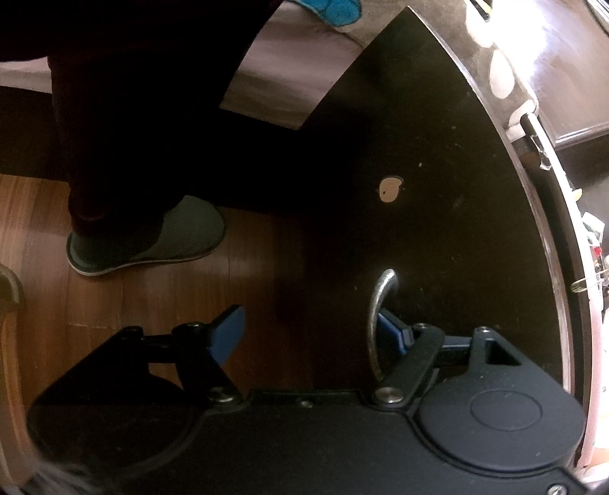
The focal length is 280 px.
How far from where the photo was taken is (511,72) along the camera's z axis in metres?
0.278

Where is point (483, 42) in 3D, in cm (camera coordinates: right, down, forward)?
(22.7, -26.9, 23.7)

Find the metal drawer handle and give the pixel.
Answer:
(372, 323)

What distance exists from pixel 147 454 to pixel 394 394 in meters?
0.054

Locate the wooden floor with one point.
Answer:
(114, 297)

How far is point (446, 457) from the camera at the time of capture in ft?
0.118

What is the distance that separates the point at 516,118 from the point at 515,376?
474 millimetres

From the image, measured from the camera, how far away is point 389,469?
0.116 feet

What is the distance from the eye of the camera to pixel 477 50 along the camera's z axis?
9.59 inches

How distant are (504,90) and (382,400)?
0.455 m

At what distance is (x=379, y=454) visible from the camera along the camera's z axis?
0.039 metres

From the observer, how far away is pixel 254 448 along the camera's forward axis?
41mm

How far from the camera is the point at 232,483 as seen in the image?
0.032m

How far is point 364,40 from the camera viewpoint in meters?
0.225

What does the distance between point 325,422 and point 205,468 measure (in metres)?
0.025

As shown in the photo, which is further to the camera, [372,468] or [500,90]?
[500,90]

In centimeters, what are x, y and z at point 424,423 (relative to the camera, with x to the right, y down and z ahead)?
(2.3, 3.4, 4.5)

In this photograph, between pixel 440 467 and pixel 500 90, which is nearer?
pixel 440 467
